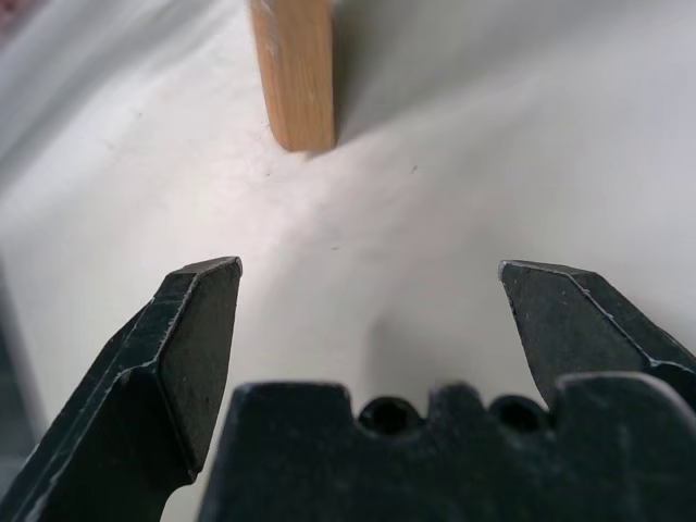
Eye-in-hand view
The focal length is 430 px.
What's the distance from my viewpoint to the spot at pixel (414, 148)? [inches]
approx. 6.6 in
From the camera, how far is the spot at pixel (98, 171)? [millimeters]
approx. 265 mm
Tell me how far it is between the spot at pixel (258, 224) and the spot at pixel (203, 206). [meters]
approx. 0.038 m
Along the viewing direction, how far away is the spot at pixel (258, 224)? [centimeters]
approx. 18.2 cm
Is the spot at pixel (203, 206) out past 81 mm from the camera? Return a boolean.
true
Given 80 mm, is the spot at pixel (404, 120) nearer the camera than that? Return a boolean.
false
